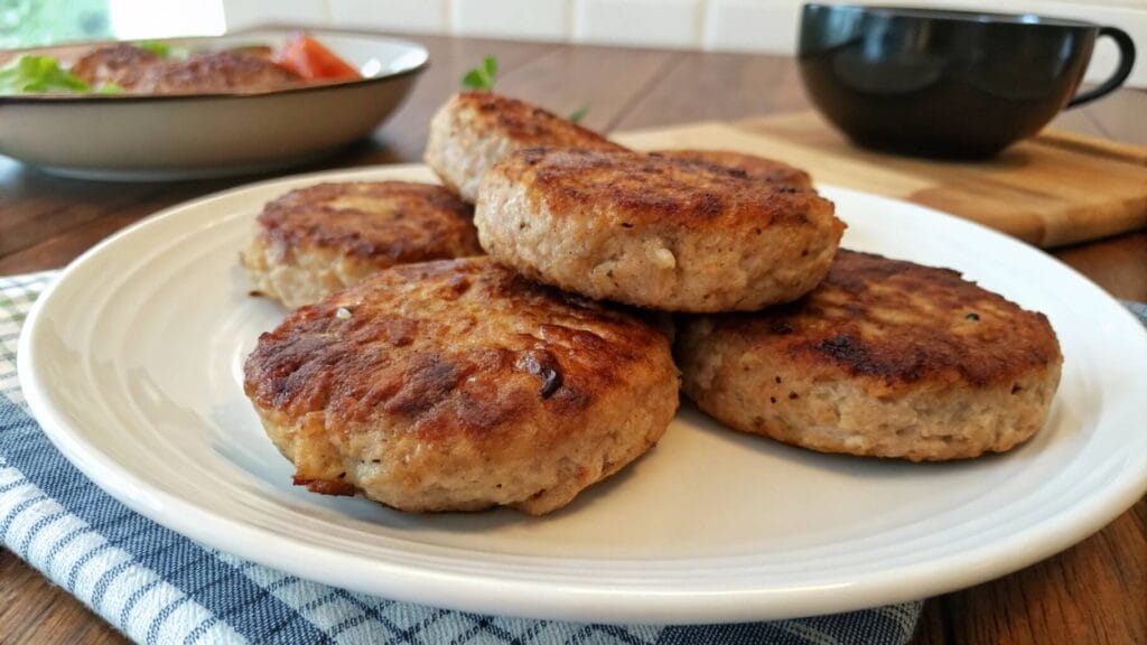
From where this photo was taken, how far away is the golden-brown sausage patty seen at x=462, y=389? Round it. Approx. 0.21 meters
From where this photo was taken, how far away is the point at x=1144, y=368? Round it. Approx. 0.24 meters
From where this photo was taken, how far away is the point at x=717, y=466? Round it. Approx. 0.23 meters
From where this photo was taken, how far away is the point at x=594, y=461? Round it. Approx. 0.21 meters
